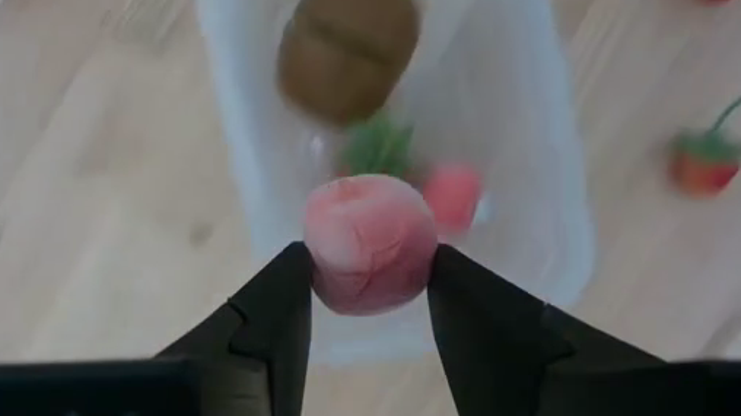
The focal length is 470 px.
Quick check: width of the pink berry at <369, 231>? The true width of the pink berry at <369, 231> is 2.7 centimeters.
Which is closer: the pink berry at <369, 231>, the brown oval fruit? Between the brown oval fruit and the pink berry at <369, 231>, the nearer to the camera turns out to be the pink berry.
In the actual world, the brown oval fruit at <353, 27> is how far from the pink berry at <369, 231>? Between the brown oval fruit at <353, 27> and the pink berry at <369, 231>, the distance is 10.1 centimeters.
